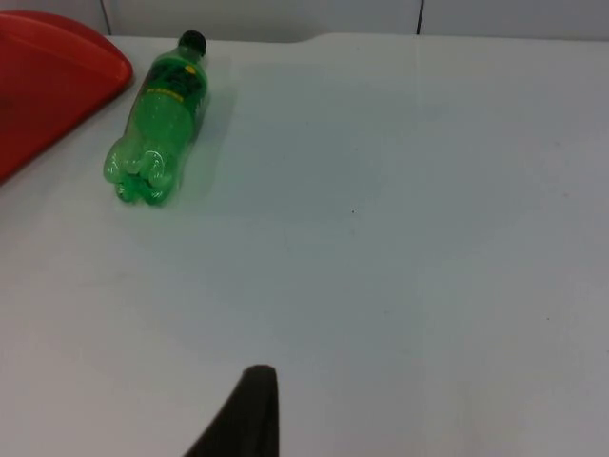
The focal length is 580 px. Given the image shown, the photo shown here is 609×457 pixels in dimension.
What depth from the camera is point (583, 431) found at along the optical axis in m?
0.39

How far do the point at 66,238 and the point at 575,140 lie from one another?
49.7 centimetres

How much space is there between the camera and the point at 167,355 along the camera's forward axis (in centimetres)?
43.3

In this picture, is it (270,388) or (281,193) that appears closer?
(270,388)

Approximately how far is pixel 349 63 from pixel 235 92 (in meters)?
0.14

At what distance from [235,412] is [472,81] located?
2.079 feet

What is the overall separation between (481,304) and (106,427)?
29.1cm

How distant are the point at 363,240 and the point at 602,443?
0.23m

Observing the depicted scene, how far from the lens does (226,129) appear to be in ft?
1.99

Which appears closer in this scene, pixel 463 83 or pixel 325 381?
pixel 325 381

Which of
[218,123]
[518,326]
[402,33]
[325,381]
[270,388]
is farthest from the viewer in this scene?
[402,33]

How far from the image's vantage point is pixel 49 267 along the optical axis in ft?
1.61

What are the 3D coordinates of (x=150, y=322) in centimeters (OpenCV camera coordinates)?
(-11.9, 6.0, 45.2)

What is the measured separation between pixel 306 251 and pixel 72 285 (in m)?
0.19

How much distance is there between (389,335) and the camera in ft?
1.45

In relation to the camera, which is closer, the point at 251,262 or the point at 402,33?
the point at 251,262

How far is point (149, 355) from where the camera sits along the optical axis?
43.3cm

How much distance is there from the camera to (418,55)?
2.267 feet

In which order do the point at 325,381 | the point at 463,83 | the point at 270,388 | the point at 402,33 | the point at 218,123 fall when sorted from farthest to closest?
the point at 402,33, the point at 463,83, the point at 218,123, the point at 325,381, the point at 270,388

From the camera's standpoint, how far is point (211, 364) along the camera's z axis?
0.43 metres

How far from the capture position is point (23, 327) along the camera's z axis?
0.45 m

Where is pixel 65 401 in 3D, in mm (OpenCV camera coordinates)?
(-167, 110, 412)

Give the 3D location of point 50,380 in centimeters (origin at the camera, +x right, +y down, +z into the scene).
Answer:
(-18.2, 9.8, 42.2)
